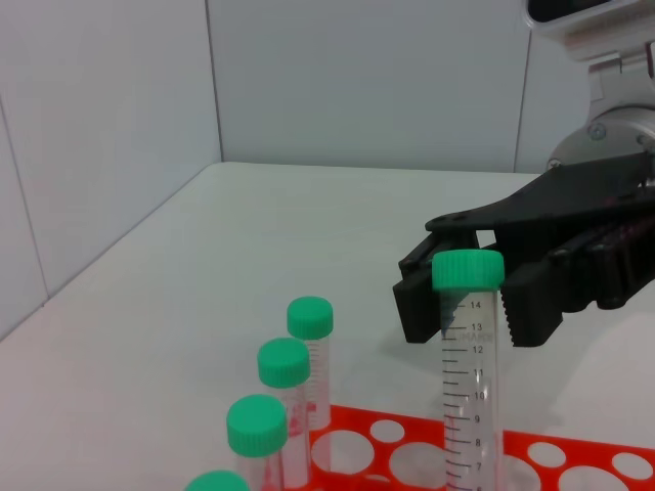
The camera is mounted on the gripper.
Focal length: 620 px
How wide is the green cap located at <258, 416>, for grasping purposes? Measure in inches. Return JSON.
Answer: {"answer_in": 0.8}
